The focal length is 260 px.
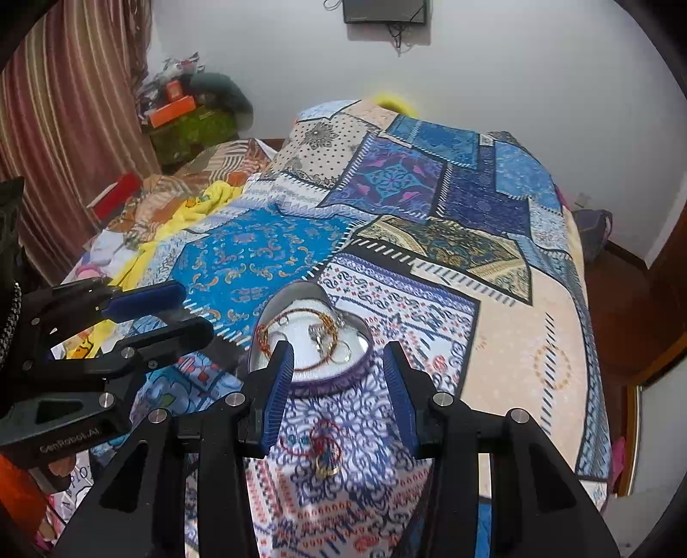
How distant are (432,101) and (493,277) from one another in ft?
4.048

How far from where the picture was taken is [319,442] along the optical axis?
0.578ft

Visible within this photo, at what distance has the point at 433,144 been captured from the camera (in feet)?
2.008

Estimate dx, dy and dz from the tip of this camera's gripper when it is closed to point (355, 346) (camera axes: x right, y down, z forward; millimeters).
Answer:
(15, 13, 75)

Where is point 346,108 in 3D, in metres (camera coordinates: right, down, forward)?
(0.033, -0.491, 0.626)

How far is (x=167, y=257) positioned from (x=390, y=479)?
0.415m

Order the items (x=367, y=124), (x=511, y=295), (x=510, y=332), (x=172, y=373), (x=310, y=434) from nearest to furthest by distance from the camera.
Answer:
(x=310, y=434) → (x=172, y=373) → (x=510, y=332) → (x=511, y=295) → (x=367, y=124)

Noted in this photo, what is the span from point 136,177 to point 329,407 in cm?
136.6

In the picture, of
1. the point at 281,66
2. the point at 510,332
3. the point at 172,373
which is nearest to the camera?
the point at 172,373

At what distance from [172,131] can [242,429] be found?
174.3 centimetres

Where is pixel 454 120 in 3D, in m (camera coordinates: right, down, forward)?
(0.617, -0.841, 1.079)

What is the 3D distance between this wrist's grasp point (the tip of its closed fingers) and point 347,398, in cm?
9.0

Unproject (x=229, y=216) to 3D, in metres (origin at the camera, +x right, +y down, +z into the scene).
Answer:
(-0.203, -0.129, 0.474)

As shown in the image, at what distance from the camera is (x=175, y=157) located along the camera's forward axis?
1348mm

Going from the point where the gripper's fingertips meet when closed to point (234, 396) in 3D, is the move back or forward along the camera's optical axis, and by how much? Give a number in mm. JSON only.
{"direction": "back", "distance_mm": 53}

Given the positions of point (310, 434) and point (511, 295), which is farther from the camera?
point (511, 295)

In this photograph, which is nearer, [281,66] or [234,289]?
[234,289]

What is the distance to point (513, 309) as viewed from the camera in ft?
0.830

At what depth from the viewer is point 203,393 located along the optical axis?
20.4cm

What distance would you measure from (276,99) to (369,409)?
5.662 ft

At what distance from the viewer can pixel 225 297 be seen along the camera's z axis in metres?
0.276

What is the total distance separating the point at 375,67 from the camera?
1.010 metres

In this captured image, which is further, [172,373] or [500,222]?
[500,222]

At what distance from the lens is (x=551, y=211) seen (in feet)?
1.450

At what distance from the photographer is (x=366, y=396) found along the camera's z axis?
7.86 inches

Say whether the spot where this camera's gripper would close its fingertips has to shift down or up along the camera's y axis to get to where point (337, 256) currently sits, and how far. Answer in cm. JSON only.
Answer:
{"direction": "up", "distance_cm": 6.7}

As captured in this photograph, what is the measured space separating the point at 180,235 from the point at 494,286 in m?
0.491
